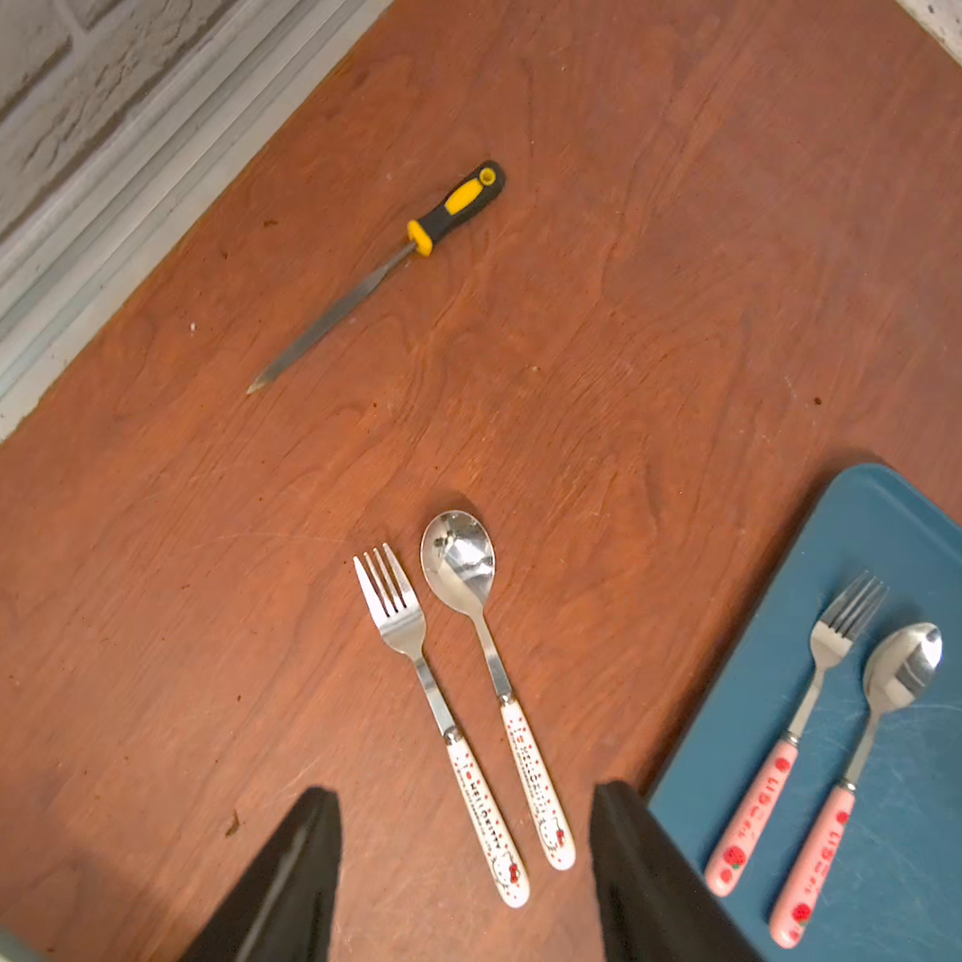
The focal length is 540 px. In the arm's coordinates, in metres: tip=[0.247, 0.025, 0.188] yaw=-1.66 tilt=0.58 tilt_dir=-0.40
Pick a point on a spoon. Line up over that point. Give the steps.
Spoon: at (458, 549)
Spot straight below the gripper: (402, 625)
Error right in the image ≈ 0.027 m
Error up in the image ≈ 0.037 m
Image right, in the arm's axes = (cos(yaw), sin(yaw)) = (cos(-1.66), sin(-1.66)) = (-0.089, -0.996)
Image up, in the arm's axes = (-sin(yaw), cos(yaw)) = (0.996, -0.089)
Move = error right × image right + error up × image up = 0.027 × (-0.089, -0.996) + 0.037 × (0.996, -0.089) = (0.034, -0.030) m
New position = tip + move = (0.247, 0.025) + (0.034, -0.030) = (0.281, -0.005) m
Length of the move = √(0.034² + (-0.030)²) = 0.045 m
Already lined up (within 0.02 m)? 0.045 ≥ 0.02, so no
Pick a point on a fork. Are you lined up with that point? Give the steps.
Fork: at (383, 583)
Spot straight below the gripper: (402, 625)
Error right in the image ≈ -0.009 m
Error up in the image ≈ 0.020 m
Image right, in the arm's axes = (cos(yaw), sin(yaw)) = (cos(-1.66), sin(-1.66)) = (-0.089, -0.996)
Image up, in the arm's axes = (-sin(yaw), cos(yaw)) = (0.996, -0.089)
Move = error right × image right + error up × image up = -0.009 × (-0.089, -0.996) + 0.020 × (0.996, -0.089) = (0.021, 0.007) m
New position = tip + move = (0.247, 0.025) + (0.021, 0.007) = (0.268, 0.032) m
Length of the move = √(0.021² + 0.007²) = 0.022 m
Lined up (within 0.02 m)? 0.022 ≥ 0.02, so no
